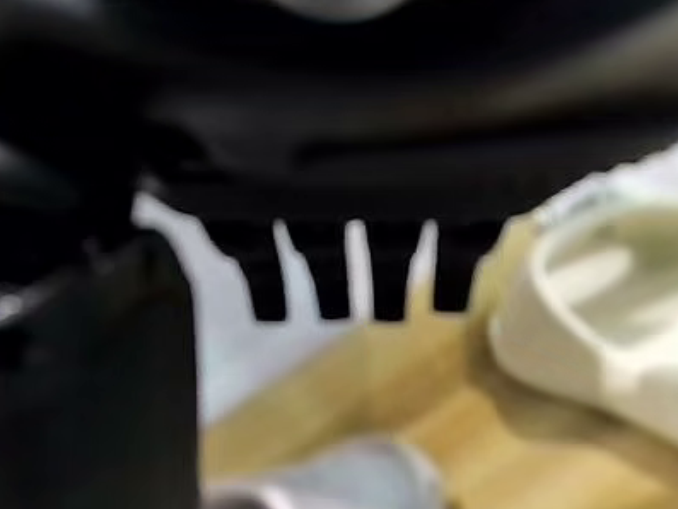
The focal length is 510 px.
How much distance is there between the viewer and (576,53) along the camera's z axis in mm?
50

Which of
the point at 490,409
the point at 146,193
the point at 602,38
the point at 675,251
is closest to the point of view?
the point at 602,38

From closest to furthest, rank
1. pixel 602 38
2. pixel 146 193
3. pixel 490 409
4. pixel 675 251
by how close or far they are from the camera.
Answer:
pixel 602 38
pixel 146 193
pixel 675 251
pixel 490 409

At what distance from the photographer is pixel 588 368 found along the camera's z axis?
0.592ft

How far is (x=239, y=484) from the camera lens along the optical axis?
177mm

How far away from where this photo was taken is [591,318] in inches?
7.37

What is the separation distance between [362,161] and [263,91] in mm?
14

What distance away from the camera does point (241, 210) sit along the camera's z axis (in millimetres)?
77

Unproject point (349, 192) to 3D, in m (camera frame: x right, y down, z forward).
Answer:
(0.001, -0.008, 0.070)

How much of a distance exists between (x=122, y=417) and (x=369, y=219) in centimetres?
4.5

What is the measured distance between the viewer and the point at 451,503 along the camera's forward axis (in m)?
0.195

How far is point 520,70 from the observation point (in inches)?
2.01

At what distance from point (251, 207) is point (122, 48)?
0.091 feet

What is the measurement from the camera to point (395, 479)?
0.188 meters

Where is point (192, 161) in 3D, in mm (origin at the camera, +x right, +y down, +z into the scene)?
(-17, -11, 65)

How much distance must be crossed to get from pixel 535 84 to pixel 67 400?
2.50 inches

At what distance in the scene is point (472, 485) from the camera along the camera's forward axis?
197 millimetres

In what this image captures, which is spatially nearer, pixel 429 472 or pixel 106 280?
pixel 106 280

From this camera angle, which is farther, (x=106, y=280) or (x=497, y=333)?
(x=497, y=333)

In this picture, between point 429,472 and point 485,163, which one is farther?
point 429,472

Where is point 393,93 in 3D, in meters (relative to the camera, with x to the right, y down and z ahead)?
(0.006, -0.016, 0.053)

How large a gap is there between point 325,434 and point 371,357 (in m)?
0.055

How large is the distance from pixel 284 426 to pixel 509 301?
15.5cm
